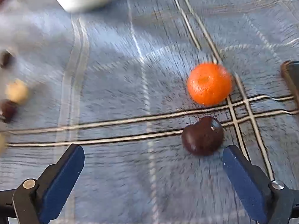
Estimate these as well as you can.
### Between the dark plum @ <203, 135> and the mandarin @ <210, 83>, what's the distance? I need it in centimeters. Just the number.
4.0

### Can the hand, opened 2 cm, get around the dark plum @ <203, 135>?
No

